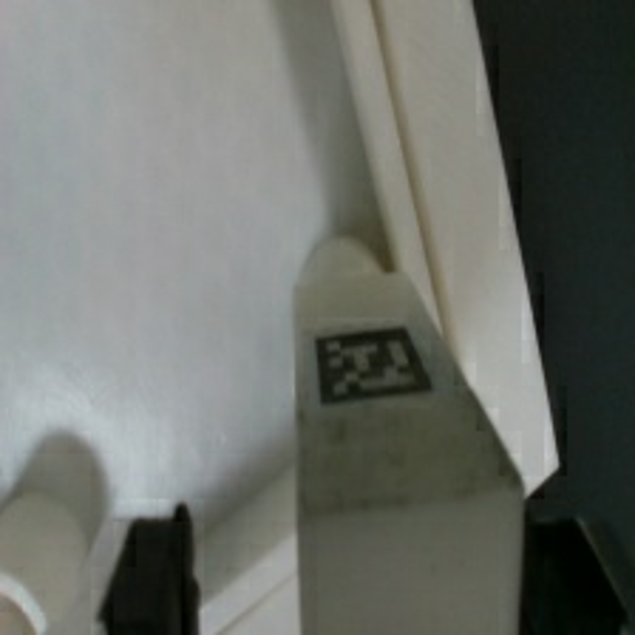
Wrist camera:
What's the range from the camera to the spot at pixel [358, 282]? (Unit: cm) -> 11.8
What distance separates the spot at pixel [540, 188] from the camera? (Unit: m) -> 0.146
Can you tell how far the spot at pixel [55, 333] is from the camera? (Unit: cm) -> 13.8
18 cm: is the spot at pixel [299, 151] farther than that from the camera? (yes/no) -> No.
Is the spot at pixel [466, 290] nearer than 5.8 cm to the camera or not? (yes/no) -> No.
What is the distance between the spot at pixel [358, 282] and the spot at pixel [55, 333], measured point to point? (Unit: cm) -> 9.4
